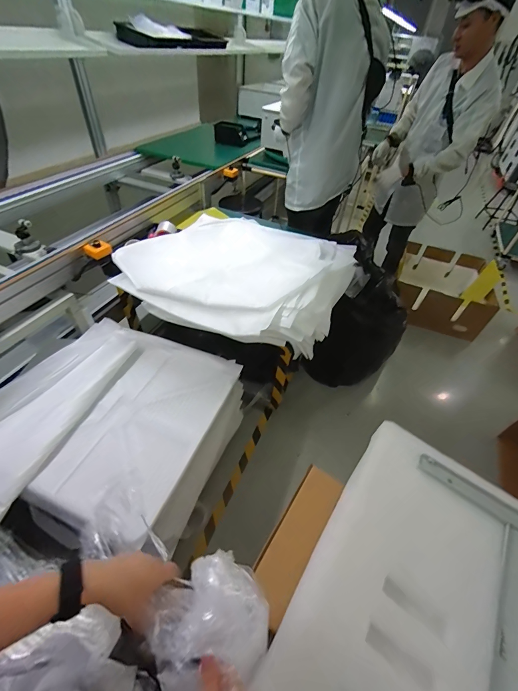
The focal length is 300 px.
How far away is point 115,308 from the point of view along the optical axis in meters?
1.700

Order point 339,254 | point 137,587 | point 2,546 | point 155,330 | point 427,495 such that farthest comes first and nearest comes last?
point 155,330
point 339,254
point 2,546
point 427,495
point 137,587

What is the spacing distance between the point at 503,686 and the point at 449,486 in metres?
0.337

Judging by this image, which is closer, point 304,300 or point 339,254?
point 304,300

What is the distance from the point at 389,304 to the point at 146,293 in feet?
4.354

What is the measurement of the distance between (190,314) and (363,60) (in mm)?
1397

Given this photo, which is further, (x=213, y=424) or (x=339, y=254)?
(x=339, y=254)

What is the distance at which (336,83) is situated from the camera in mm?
1343

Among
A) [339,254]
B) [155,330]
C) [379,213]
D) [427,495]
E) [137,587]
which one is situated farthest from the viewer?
[379,213]

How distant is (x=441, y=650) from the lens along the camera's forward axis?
1.857ft

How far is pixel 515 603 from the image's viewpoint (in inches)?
24.00

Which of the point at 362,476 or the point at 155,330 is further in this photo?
the point at 155,330

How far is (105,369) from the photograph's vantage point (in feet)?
3.961

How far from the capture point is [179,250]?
1.356 metres

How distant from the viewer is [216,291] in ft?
4.060

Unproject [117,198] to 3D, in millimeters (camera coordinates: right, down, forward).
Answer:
(-1088, -1128, 2323)

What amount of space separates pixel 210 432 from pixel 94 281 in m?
0.988

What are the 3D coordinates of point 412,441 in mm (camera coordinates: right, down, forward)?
(412, 258, 813)

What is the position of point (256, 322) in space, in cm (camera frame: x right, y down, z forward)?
(-1.1, -8.3, 111.2)

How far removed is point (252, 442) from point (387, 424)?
950mm

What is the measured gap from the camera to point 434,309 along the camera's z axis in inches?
96.54

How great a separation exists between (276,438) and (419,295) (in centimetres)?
164.9

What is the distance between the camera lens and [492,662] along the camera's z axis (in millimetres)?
560
